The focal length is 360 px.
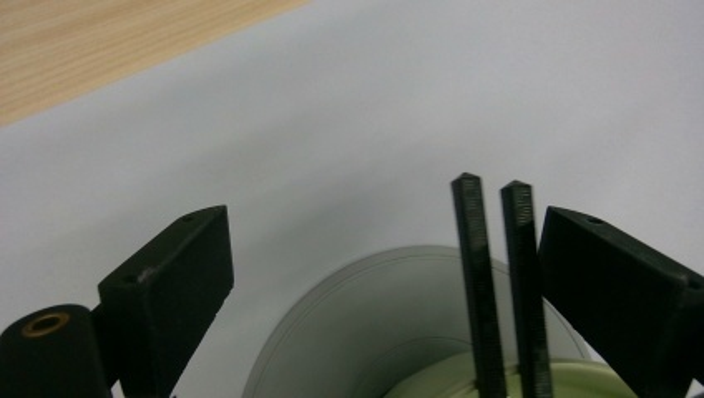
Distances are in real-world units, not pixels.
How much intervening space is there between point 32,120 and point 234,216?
0.294 feet

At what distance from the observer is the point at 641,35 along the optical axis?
19.9cm

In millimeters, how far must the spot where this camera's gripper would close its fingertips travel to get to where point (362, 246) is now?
46

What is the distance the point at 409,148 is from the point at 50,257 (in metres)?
0.154

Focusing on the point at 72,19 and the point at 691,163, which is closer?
the point at 72,19

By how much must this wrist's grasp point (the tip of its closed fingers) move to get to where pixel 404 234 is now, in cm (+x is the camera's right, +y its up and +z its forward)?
(1.4, -0.8, 4.8)

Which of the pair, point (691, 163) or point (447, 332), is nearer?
point (447, 332)

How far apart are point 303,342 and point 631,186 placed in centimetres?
18.0

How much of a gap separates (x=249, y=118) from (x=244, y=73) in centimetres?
2.1

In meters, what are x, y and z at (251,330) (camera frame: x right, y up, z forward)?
(-0.041, -0.053, 0.146)

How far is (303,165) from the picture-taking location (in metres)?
0.159

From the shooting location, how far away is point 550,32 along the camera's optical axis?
19.0 centimetres

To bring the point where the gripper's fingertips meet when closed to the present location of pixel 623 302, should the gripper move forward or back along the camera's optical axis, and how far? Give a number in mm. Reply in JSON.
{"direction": "back", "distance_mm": 44}

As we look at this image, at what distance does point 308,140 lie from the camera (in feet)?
0.528

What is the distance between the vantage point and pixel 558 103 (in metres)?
0.184

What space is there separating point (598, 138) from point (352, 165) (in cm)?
13.0

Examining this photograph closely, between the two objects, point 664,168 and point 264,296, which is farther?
point 664,168

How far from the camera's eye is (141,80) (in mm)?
154

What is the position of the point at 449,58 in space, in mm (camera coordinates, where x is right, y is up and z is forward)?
(48, 70, 178)

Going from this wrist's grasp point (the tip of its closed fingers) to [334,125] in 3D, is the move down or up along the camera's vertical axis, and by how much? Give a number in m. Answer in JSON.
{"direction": "up", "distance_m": 0.041}

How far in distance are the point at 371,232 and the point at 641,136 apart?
15.6 centimetres

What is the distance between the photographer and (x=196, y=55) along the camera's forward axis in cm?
15.9

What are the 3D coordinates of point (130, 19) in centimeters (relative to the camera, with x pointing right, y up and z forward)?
(-10.2, 8.3, 16.5)

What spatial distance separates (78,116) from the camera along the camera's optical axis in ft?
0.485

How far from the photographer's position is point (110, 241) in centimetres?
14.3
